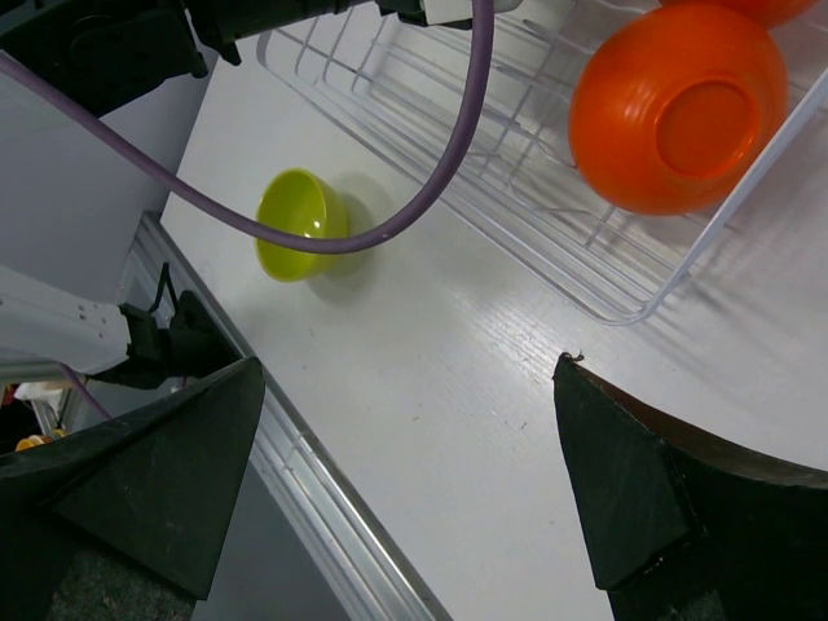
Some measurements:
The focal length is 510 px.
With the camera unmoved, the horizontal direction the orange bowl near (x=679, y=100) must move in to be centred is left.
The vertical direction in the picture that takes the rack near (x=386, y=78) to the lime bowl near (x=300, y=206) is down.
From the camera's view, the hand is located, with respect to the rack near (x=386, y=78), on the right.
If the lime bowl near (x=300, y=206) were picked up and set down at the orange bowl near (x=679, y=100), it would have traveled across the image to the right.
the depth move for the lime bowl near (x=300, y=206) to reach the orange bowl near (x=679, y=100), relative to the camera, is closer
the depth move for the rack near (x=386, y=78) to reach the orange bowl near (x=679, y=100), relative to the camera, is closer
